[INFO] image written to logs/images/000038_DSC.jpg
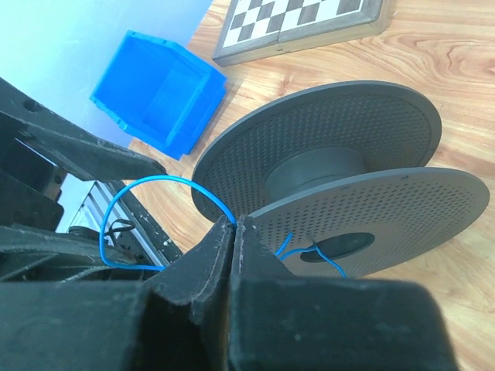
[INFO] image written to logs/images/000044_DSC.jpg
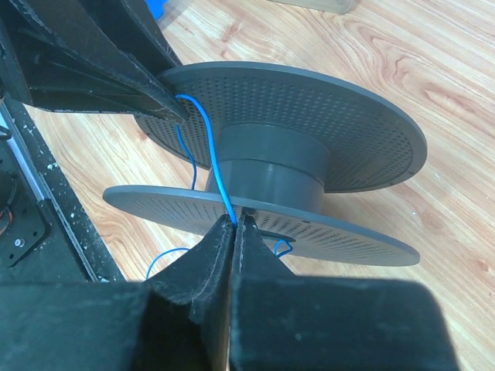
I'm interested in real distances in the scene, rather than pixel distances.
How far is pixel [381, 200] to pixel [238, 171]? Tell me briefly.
My estimate is 17.6 centimetres.
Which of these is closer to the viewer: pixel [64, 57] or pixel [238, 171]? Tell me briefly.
Pixel [64, 57], it seems.
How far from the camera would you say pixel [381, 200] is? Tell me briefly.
Approximately 30.3 centimetres.
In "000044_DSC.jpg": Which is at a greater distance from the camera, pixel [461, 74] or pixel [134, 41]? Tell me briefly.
pixel [461, 74]
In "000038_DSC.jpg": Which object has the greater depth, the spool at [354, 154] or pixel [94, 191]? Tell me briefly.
Looks like pixel [94, 191].
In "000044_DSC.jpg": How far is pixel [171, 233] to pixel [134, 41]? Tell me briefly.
Close to 23.5 centimetres.
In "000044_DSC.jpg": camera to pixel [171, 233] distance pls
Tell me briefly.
Close to 35.7 centimetres.
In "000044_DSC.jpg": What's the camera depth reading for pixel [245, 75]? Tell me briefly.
15.3 centimetres.
